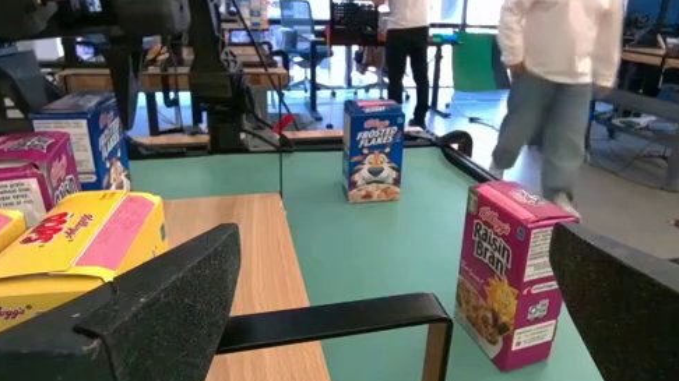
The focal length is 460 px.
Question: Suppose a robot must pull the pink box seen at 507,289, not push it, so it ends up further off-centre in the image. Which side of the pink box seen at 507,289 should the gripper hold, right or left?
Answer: right

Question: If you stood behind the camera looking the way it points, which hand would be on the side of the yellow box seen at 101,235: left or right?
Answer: left

